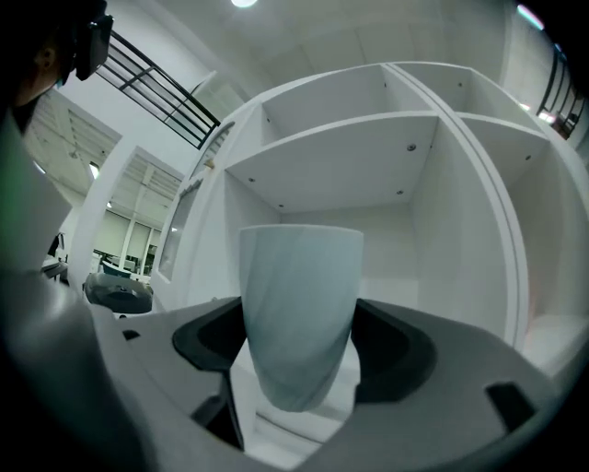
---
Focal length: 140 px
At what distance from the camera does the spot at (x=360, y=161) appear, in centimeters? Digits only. 21.0
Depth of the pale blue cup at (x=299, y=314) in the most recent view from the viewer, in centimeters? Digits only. 5.5
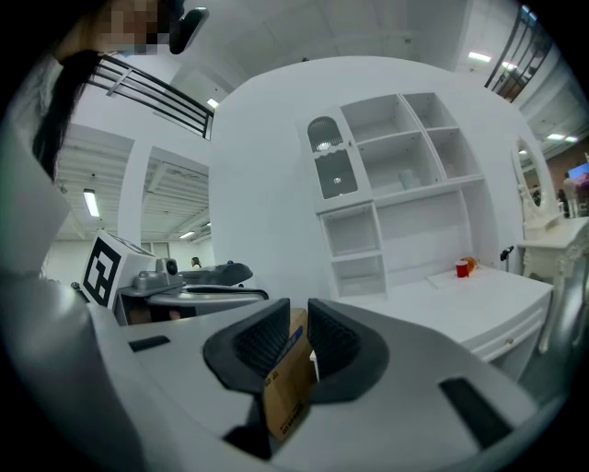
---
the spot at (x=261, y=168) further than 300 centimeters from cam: no
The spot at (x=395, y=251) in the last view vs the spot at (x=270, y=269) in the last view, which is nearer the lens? spot at (x=395, y=251) in the last view
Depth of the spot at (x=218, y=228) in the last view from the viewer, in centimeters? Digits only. 144.7
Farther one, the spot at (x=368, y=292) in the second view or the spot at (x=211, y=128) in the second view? spot at (x=211, y=128) in the second view
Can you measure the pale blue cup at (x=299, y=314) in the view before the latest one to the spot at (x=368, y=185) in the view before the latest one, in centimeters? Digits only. 29.0
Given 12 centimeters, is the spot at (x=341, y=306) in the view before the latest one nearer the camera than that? yes
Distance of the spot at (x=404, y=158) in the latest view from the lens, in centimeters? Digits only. 71.5
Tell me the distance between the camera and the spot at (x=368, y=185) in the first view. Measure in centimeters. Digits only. 26.3
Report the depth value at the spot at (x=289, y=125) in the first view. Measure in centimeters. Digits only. 43.4
